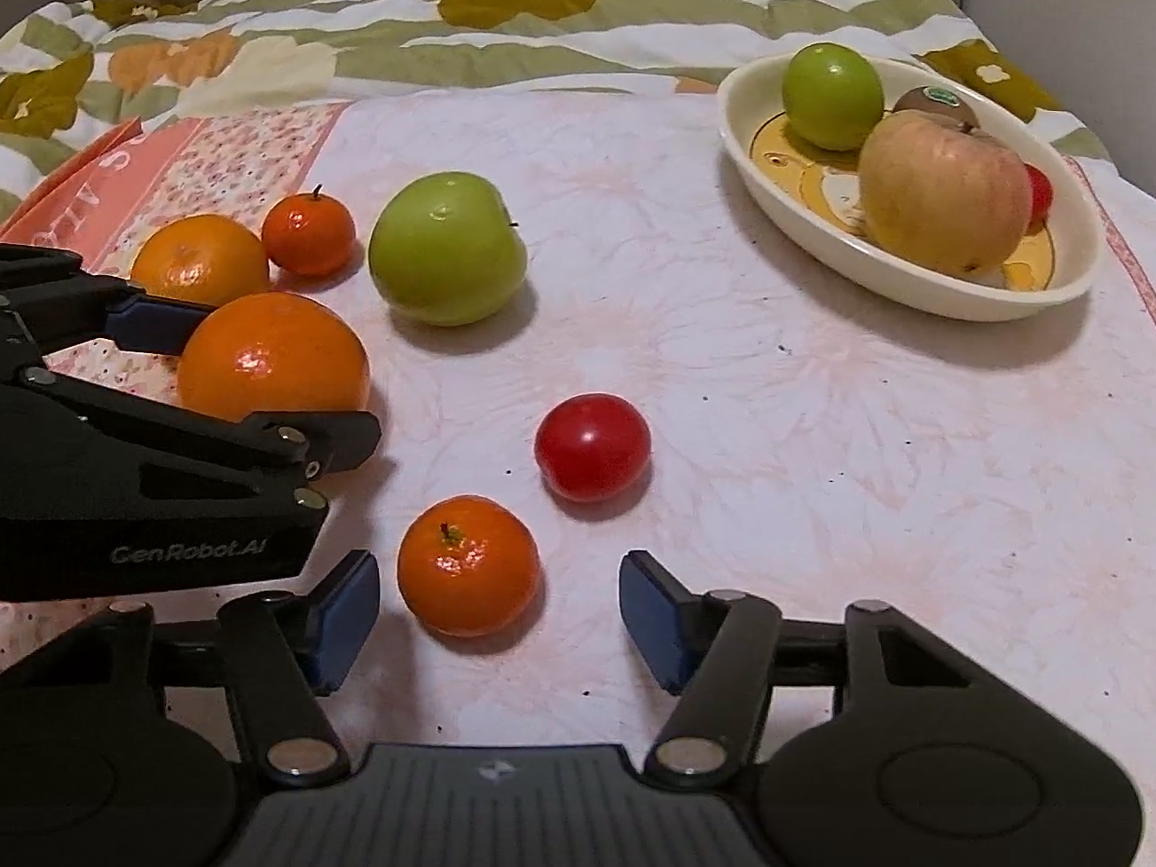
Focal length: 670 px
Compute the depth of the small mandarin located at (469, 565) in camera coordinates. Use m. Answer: 0.159 m
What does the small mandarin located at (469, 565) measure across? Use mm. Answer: 37 mm
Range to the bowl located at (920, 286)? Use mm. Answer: 192 mm
